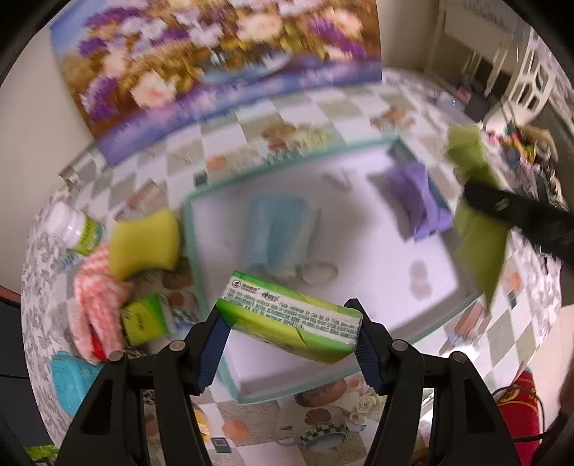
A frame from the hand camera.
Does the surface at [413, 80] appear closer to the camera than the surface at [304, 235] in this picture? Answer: No
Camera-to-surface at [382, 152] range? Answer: 10.7 inches
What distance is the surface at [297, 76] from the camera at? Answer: 12.3 inches
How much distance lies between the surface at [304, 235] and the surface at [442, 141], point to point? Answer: 12.6 inches
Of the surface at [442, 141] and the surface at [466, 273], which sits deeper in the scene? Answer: The surface at [442, 141]
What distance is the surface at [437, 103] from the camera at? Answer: 12.4 inches
